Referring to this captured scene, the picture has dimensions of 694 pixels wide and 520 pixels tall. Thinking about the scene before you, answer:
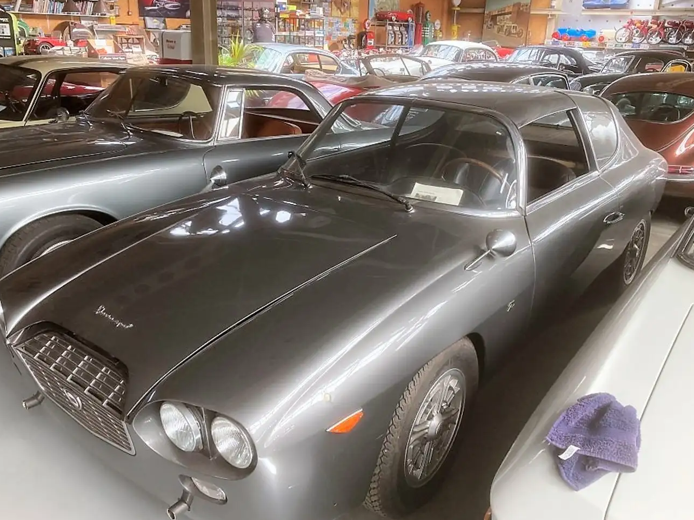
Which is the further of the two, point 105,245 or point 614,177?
point 614,177

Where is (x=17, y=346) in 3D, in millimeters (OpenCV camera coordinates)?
(-1074, 282, 1917)

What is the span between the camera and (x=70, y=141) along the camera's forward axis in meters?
3.55

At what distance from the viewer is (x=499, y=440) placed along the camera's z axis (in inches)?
94.7

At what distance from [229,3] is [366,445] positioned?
11.0 m

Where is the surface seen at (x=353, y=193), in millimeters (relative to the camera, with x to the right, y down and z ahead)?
(30, -289, 2499)

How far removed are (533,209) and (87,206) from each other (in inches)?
91.2

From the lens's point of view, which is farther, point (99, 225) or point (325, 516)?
point (99, 225)

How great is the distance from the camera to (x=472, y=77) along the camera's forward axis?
6.73 meters

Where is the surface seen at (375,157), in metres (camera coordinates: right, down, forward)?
(0.15, -0.51, 2.91)

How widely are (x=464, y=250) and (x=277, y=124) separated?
2.68m

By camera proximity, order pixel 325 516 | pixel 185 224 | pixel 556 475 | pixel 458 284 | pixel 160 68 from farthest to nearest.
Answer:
pixel 160 68 → pixel 185 224 → pixel 458 284 → pixel 325 516 → pixel 556 475

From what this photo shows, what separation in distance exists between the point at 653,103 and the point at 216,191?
185 inches

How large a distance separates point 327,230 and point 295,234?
0.12 meters

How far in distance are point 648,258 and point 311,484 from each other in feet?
12.1

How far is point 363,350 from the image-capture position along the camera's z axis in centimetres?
162

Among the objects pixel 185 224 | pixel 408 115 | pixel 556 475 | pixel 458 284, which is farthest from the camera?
pixel 408 115

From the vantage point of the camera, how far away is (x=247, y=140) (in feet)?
12.5

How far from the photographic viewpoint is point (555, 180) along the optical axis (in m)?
2.85

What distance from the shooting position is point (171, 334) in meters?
1.70

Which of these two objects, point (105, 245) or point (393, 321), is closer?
point (393, 321)

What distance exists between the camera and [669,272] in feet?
6.04

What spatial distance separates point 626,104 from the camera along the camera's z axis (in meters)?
5.65
